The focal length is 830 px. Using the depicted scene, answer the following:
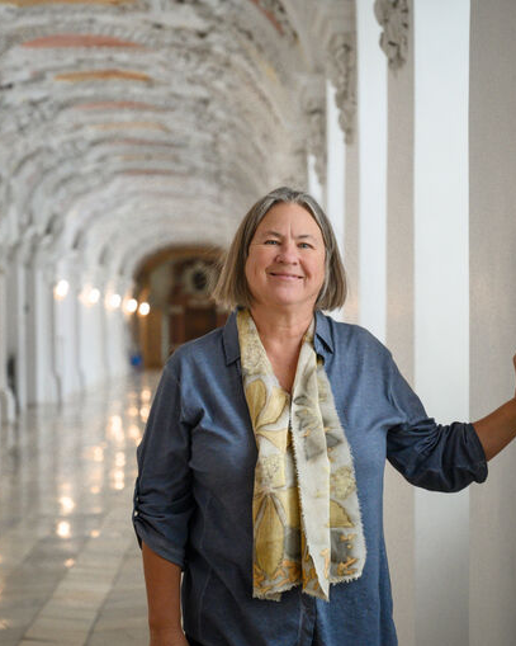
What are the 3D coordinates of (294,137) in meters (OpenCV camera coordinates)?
(0.55, -2.78, 12.50)

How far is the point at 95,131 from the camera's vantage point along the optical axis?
2030 centimetres

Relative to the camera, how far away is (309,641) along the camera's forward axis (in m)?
2.15

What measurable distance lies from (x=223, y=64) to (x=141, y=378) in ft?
68.8

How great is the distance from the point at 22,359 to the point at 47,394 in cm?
193

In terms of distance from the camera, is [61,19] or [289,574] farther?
[61,19]

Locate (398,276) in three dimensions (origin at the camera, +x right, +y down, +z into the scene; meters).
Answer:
(0.74, -0.25, 4.37)

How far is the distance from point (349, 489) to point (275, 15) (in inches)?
376

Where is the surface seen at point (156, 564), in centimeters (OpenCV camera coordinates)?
(-28, 66, 231)

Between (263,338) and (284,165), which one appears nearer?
(263,338)

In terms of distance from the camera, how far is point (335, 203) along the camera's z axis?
26.5 ft

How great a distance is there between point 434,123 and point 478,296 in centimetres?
133

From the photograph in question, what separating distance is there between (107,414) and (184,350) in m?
18.1

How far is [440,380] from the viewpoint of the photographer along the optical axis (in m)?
3.96

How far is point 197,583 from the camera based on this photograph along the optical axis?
2.27 meters

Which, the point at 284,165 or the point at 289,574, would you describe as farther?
the point at 284,165

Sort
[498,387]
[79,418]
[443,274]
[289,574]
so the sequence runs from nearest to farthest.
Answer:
[289,574]
[498,387]
[443,274]
[79,418]

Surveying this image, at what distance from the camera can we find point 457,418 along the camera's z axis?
4.02m

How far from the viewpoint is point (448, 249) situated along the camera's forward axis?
402 cm

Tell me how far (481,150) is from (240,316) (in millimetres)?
1181

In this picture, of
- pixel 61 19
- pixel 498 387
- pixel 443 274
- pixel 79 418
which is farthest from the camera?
pixel 79 418

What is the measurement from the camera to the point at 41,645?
5.40 m

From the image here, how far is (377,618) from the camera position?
2.23 m
